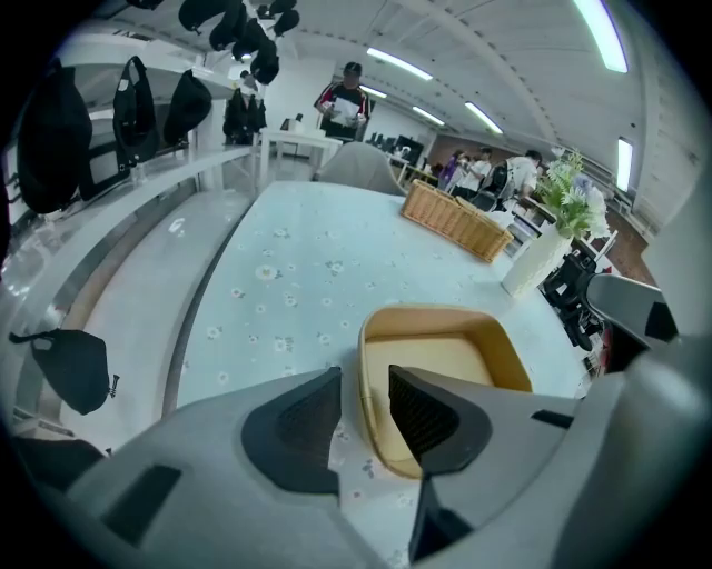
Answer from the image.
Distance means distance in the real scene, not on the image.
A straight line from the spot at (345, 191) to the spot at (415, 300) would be fifteen inches long.
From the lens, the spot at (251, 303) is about six inches away.
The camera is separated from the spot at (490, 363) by six inches.
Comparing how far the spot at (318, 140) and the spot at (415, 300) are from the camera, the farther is the spot at (318, 140).
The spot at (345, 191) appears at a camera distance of seventeen inches.
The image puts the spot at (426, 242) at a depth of fourteen inches.
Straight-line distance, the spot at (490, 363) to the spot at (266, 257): eleven inches.
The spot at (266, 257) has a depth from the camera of seven inches.
